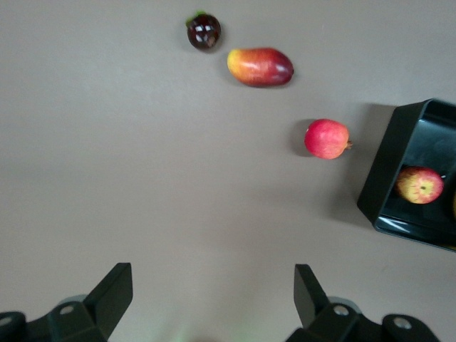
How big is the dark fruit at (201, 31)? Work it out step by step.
Physical size ≈ 5.9 cm
Endpoints: (190, 42), (216, 19)
Size in pixels = √((216 − 190)² + (42 − 19)²) = 35 px
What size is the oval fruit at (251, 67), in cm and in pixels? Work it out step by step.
Physical size ≈ 11.6 cm
Endpoints: (228, 67), (293, 67)
Size in pixels = 293 − 228 = 65 px
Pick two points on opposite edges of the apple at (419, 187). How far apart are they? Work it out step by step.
Physical size ≈ 7.0 cm
Endpoints: (419, 166), (419, 203)
Size in pixels = 203 − 166 = 37 px
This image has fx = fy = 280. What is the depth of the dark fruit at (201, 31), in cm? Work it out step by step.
Depth = focal length × physical size / size in pixels = 280 × 5.9 / 35 = 47.2 cm
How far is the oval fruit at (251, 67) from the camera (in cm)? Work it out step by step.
Depth = focal length × physical size / size in pixels = 280 × 11.6 / 65 = 50.0 cm
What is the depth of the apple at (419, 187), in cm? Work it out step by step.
Depth = focal length × physical size / size in pixels = 280 × 7.0 / 37 = 53.0 cm
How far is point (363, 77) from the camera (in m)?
0.53
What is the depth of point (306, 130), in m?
0.56
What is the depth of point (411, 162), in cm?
56.9
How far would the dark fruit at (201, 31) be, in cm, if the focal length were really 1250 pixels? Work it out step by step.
Depth = focal length × physical size / size in pixels = 1250 × 5.9 / 35 = 210.7 cm
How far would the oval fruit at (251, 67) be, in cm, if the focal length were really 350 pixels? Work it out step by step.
Depth = focal length × physical size / size in pixels = 350 × 11.6 / 65 = 62.5 cm
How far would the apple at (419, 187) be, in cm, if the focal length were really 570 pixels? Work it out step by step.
Depth = focal length × physical size / size in pixels = 570 × 7.0 / 37 = 107.8 cm
